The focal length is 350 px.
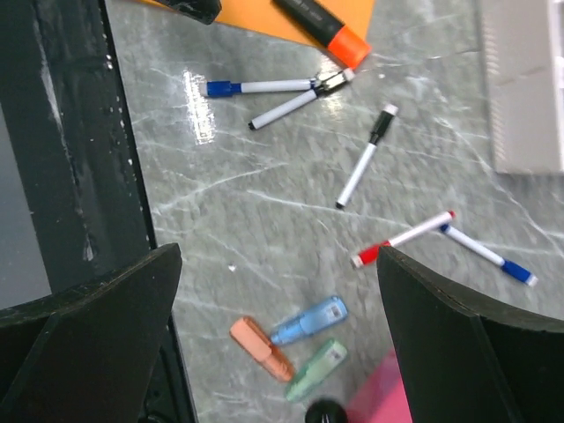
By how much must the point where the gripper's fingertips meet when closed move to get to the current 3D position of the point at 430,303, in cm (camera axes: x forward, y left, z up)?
(-5.8, -4.3, -0.6)

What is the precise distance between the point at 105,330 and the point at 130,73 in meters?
0.322

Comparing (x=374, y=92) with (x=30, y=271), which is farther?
(x=30, y=271)

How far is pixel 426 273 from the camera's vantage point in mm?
106

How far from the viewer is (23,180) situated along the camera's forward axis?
0.351 meters

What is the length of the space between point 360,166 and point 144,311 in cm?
26.9

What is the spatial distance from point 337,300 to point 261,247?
9.6 cm

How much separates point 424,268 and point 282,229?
0.252 metres

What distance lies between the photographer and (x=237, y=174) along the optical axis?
353 mm

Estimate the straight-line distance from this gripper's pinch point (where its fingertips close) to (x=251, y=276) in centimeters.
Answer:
22.4

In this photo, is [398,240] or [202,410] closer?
[398,240]

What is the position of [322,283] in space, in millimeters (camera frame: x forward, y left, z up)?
(364, -36, -77)

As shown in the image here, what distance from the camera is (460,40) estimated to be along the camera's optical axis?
0.335 meters

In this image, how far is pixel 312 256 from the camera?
1.185 ft

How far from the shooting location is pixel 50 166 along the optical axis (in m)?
0.349

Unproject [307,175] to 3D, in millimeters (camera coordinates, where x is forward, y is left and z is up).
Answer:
(352, -19, 34)

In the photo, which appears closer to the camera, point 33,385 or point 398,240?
point 33,385

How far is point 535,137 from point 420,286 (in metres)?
0.263

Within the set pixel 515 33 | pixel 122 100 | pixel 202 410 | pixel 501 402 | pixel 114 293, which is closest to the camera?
pixel 501 402

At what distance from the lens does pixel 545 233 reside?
0.356 metres

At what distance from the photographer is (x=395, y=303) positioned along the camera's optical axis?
0.403ft

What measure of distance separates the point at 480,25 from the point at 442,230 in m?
0.204

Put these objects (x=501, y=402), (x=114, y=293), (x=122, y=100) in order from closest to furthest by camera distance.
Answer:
(x=501, y=402) → (x=114, y=293) → (x=122, y=100)

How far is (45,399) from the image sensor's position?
0.234 feet

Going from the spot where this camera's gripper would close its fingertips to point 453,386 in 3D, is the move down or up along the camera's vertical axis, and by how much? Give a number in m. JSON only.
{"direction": "down", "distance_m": 0.022}

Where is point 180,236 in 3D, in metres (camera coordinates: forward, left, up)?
(0.361, 0.113, -0.028)

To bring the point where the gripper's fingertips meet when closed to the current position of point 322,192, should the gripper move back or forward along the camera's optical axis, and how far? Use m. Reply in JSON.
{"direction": "forward", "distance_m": 0.204}
